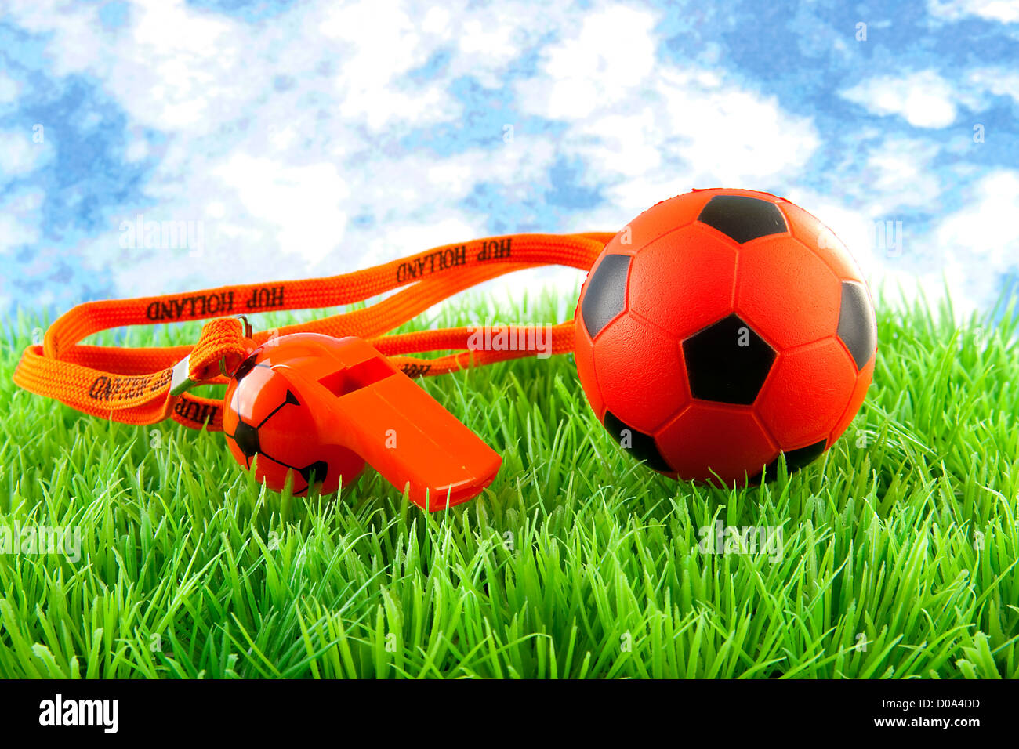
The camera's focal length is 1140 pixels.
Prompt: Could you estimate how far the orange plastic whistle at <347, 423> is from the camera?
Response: 23.9 cm.

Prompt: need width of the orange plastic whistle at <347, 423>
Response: 3.2 cm.

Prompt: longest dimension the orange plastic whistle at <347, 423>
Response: 6.0 cm.

